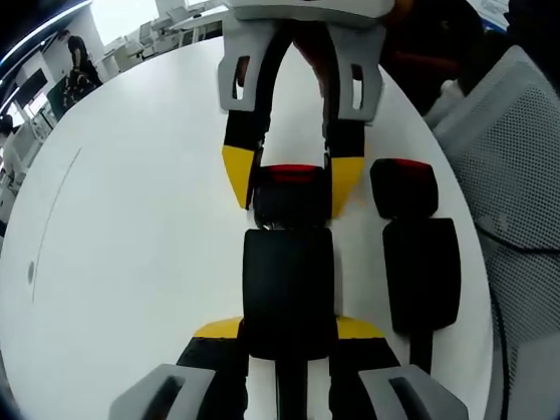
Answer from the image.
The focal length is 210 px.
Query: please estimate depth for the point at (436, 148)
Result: Its depth is about 18.3 cm.
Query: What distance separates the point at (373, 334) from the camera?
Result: The point at (373, 334) sits about 7.6 cm away.
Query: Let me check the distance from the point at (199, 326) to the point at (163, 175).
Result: I get 14.5 cm.
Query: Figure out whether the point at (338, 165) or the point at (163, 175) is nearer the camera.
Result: The point at (338, 165) is closer.
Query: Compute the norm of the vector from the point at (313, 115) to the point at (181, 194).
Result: Looks like 15.7 cm.
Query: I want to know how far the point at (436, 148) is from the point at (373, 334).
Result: 21.1 cm or so.
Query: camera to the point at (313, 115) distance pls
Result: It's roughly 21.2 cm from the lens.
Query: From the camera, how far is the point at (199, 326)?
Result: Around 12.3 cm.
